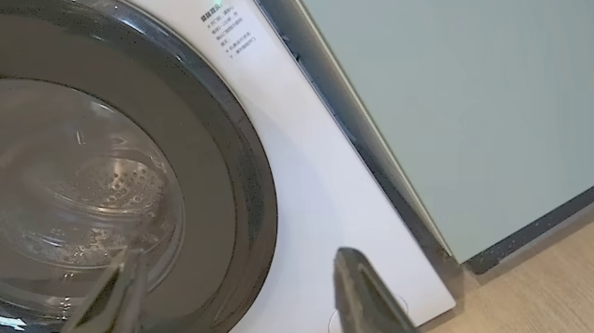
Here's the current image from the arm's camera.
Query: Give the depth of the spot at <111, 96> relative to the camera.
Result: Roughly 411 millimetres from the viewpoint.
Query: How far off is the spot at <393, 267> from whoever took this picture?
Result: I'd say 591 millimetres.
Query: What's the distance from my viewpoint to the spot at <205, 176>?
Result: Roughly 455 millimetres from the viewpoint.
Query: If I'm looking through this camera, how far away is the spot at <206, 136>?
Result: It's 431 millimetres away.
